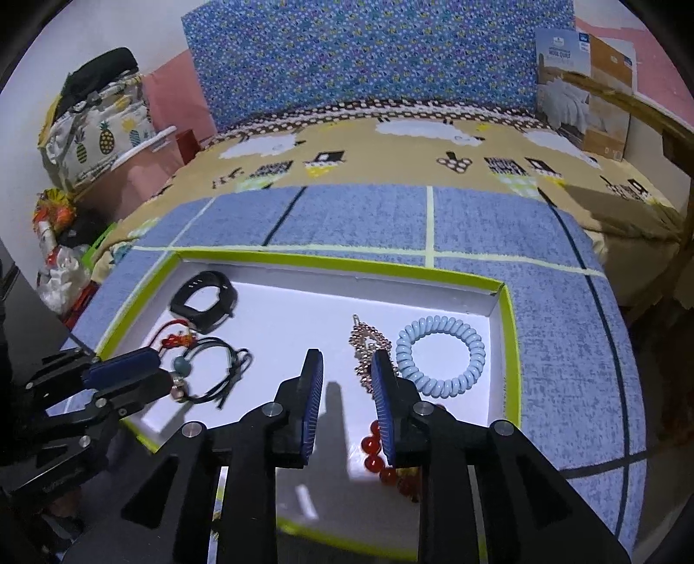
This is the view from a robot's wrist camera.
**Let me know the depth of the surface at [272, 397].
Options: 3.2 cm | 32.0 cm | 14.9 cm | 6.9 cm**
14.9 cm

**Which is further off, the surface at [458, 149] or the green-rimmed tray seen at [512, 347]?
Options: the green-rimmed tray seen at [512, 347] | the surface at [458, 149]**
the surface at [458, 149]

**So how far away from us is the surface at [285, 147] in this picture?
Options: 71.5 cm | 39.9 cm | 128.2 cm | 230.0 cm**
71.5 cm

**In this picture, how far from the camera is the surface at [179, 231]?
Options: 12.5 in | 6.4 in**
12.5 in

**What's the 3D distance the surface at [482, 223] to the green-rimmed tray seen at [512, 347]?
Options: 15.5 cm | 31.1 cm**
15.5 cm

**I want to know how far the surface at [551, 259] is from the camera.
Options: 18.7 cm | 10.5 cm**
18.7 cm

